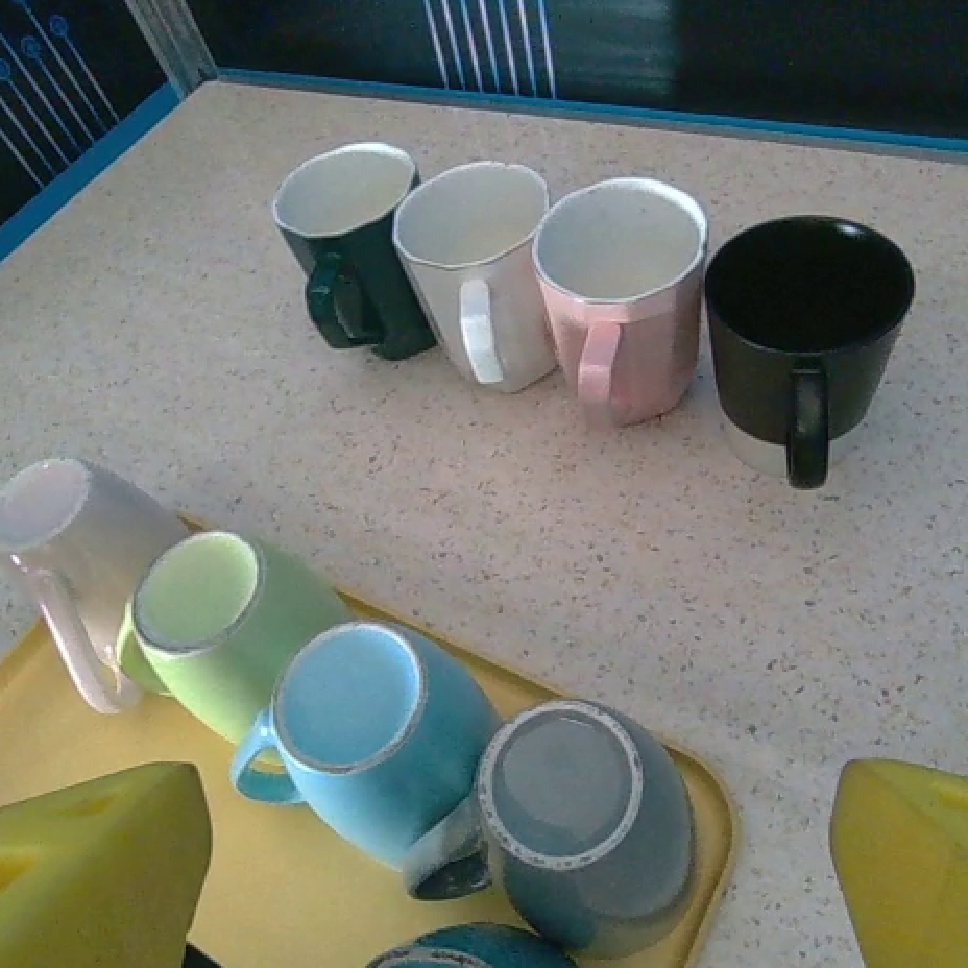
**Question:** Tallying items from right to left across the image, does the green mug at (226, 606) get tallied before the black mug at (810, 293)?
**Answer:** no

**Question:** Which side of the frame, left or right, would you cut away to lose the black mug at (810, 293) while keeping the green mug at (226, 606)?
**Answer:** right

**Question:** Would the NumPy slice img[:, :img.shape[1] // 2] include the part of the tray at (297, 908)?
**Answer:** yes

**Question:** Suppose the photo is turned upside down. Does the black mug at (810, 293) end up nearer the top than the green mug at (226, 606)?
**Answer:** no

**Question:** Suppose the image is rotated 180 degrees. Which of the green mug at (226, 606) or the black mug at (810, 293) would end up nearer the top edge?
**Answer:** the green mug

